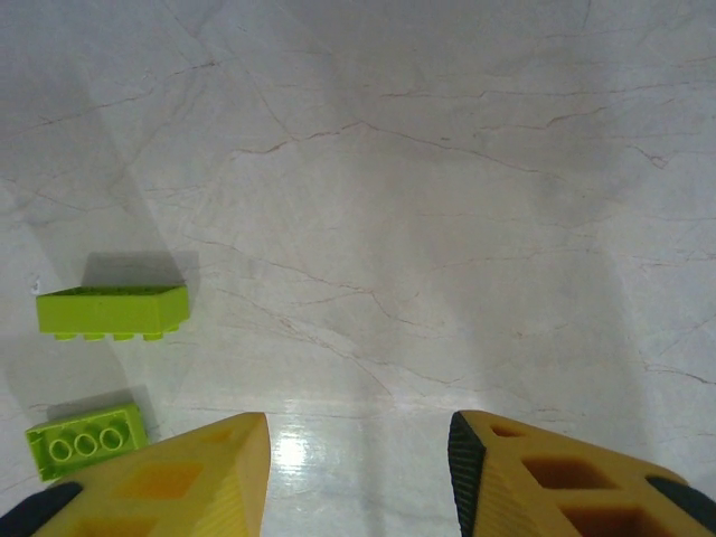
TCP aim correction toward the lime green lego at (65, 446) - left 16.5 centimeters; down 12.7 centimeters
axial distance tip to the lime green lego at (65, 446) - 10.9 centimeters
